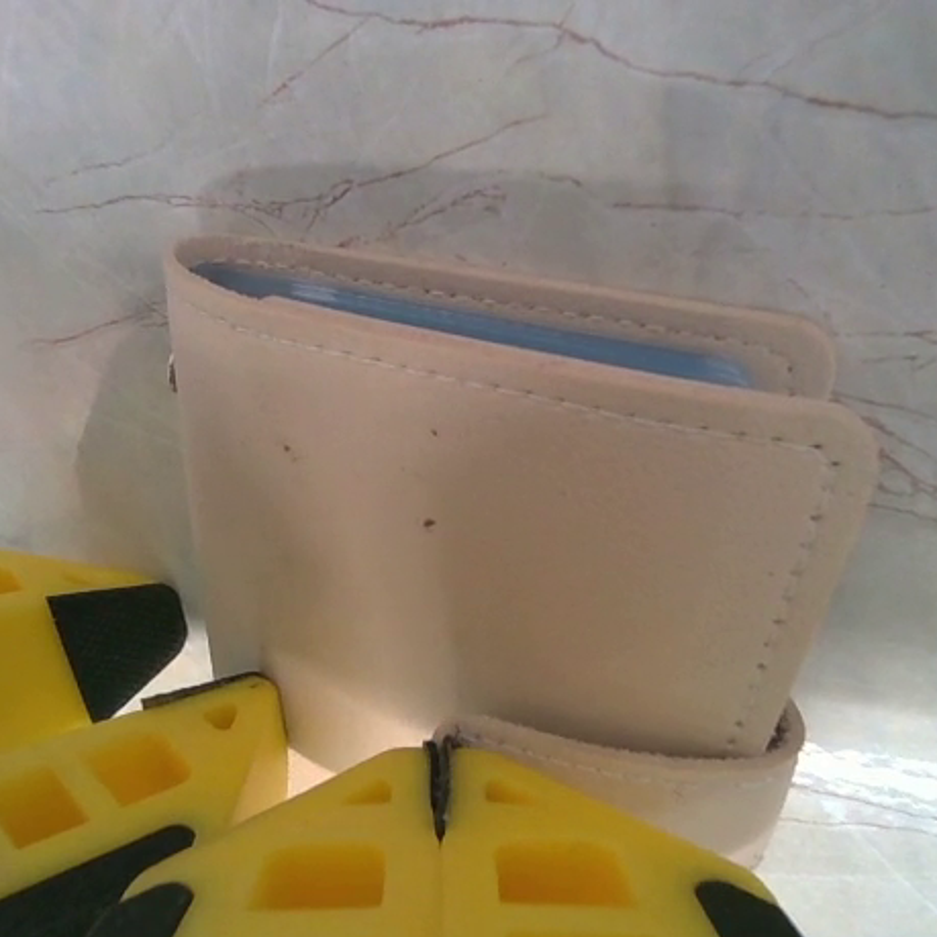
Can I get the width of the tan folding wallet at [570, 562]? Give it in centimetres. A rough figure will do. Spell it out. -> six centimetres
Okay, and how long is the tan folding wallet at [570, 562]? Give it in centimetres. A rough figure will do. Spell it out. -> eight centimetres
